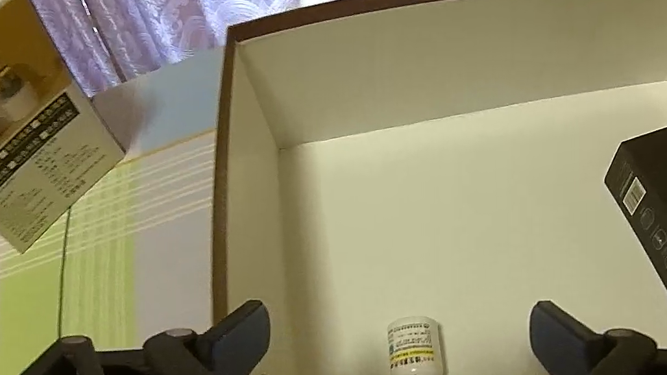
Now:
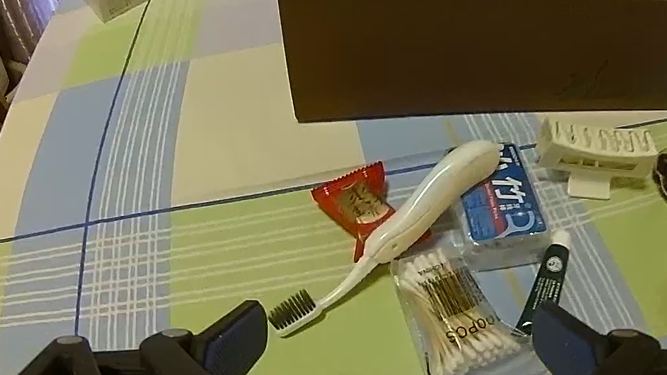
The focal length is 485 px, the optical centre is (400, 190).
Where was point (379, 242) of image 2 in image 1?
out of view
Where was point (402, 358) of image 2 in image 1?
out of view
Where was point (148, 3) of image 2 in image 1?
[68, 216]
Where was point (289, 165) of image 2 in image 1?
out of view
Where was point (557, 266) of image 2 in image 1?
out of view
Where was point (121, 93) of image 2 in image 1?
out of view
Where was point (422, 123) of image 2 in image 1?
out of view
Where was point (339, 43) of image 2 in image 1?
out of view
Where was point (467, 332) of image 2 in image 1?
out of view
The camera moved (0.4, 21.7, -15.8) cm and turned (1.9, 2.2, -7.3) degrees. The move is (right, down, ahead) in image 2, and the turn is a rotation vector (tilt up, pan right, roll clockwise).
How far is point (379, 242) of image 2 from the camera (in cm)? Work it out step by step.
In image 1: out of view, so can't triangulate
Depth ≈ 28.2 cm
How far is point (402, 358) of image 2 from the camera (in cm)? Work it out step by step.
In image 1: out of view, so can't triangulate
Depth ≈ 26.6 cm
